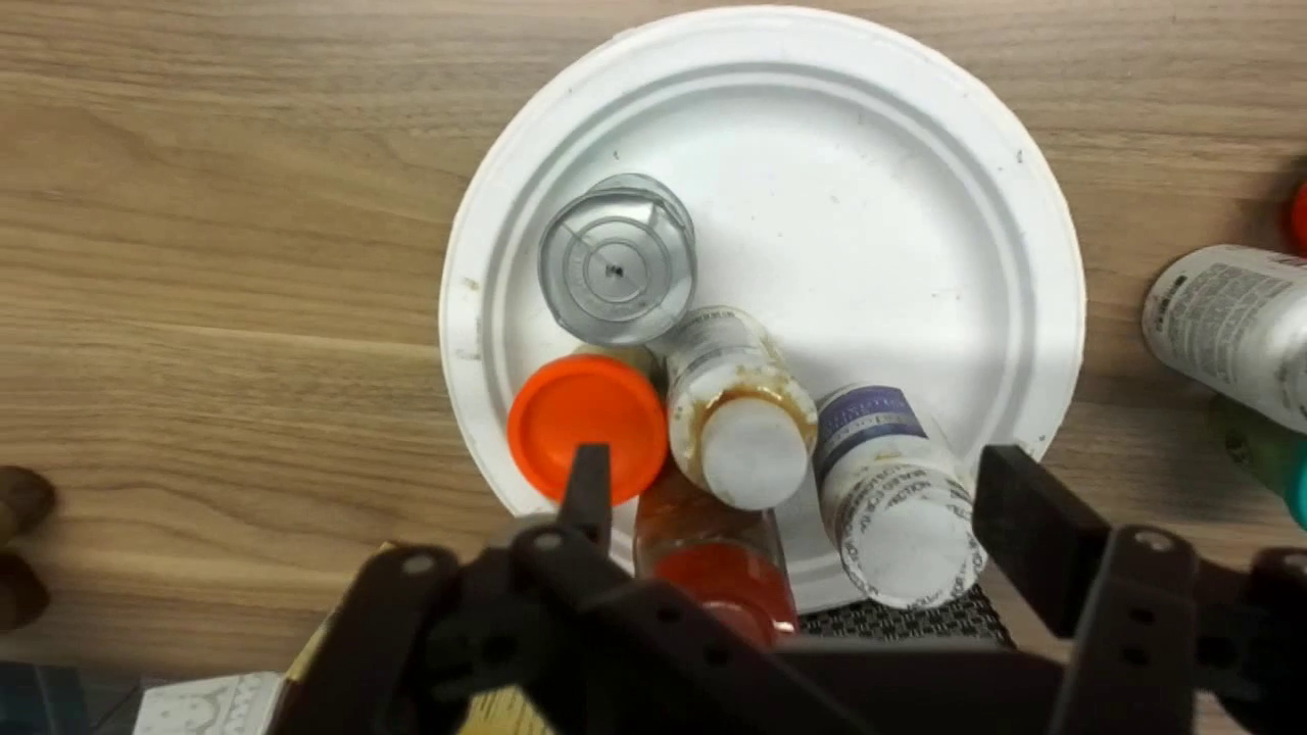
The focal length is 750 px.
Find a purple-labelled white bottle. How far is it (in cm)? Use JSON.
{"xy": [904, 531], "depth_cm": 20.5}
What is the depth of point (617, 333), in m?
0.211
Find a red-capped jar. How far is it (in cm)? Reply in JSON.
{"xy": [715, 573], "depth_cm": 19.4}
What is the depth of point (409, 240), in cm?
27.4
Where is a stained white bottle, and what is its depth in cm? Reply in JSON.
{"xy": [755, 450], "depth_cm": 18.8}
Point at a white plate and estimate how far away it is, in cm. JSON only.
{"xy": [898, 235], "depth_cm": 26.1}
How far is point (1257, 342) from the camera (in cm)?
21.1
